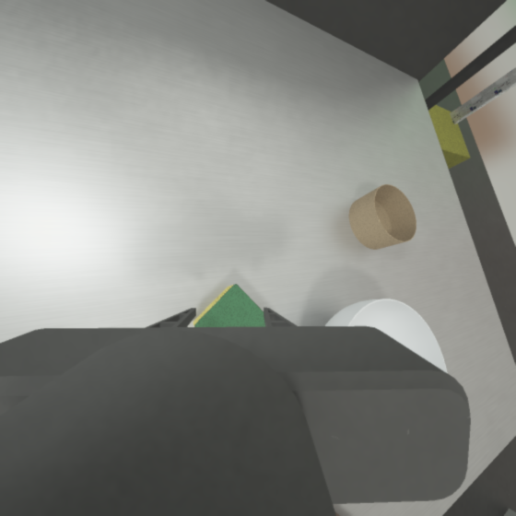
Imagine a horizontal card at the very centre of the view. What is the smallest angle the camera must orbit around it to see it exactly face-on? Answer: 25°
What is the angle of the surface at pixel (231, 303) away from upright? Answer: 90°
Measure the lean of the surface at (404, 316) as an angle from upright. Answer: 7°
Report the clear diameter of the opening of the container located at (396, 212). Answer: 3.8 inches
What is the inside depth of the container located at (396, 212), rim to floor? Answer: 1.6 inches
